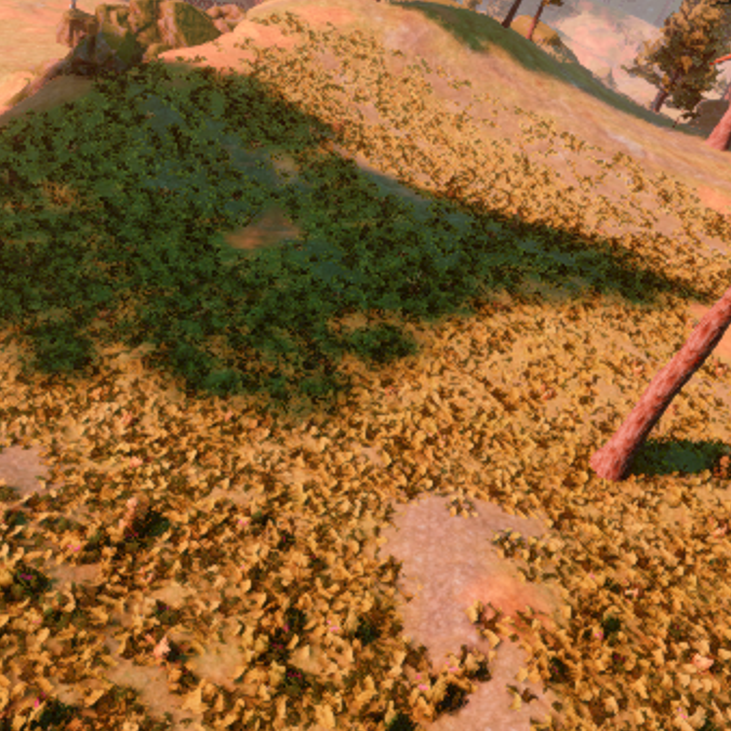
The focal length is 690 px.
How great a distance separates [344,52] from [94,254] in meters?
19.4

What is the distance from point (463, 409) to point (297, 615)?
26.3 ft

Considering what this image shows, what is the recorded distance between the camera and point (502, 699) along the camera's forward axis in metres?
11.3

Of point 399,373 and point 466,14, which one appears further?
point 466,14

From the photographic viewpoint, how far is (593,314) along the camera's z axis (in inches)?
862

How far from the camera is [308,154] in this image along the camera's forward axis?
27.7m

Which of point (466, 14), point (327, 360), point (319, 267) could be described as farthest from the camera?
point (466, 14)

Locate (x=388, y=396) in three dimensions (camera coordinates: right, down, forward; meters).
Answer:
(0.64, 0.70, 19.06)

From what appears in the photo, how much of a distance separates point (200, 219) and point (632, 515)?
55.6ft

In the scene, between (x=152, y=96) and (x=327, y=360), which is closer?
(x=327, y=360)

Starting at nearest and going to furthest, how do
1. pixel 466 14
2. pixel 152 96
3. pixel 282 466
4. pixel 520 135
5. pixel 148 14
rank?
1. pixel 282 466
2. pixel 152 96
3. pixel 148 14
4. pixel 520 135
5. pixel 466 14

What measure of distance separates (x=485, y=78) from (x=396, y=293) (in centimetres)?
2107

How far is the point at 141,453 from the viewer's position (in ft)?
54.4

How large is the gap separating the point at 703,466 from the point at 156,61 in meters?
26.6

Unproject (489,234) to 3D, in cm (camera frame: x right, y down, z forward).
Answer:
(466, -498, 2517)

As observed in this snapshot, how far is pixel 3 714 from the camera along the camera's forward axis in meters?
9.82

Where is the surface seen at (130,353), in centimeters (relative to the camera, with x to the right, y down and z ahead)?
(-657, -50, 1999)

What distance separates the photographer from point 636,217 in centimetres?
3185

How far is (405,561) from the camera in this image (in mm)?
14298

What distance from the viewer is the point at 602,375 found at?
20.2 meters

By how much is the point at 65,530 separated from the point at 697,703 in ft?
36.7

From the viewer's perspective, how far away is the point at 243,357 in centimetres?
2010

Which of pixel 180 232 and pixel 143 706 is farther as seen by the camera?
pixel 180 232
